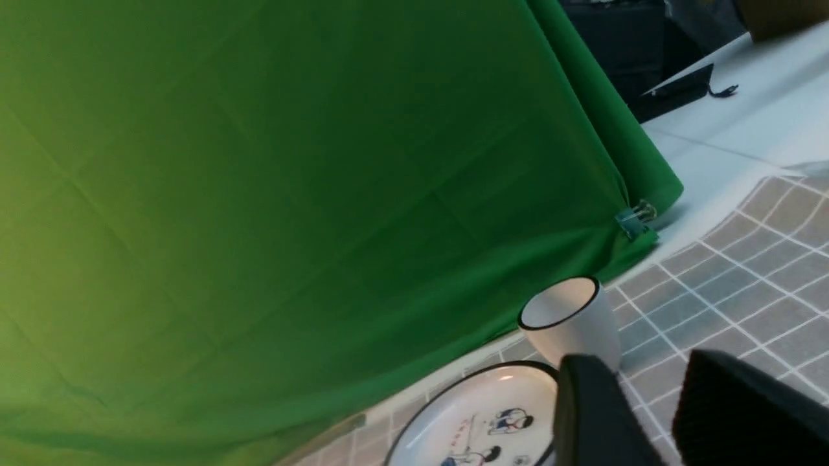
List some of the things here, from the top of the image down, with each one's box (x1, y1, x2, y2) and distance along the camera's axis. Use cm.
green cloth: [0, 0, 682, 466]; 67.5 cm
black electronic device: [629, 65, 713, 123]; 114.0 cm
metal binder clip: [615, 199, 657, 241]; 66.5 cm
white cup: [518, 277, 621, 372]; 48.0 cm
white plate: [384, 361, 558, 466]; 54.5 cm

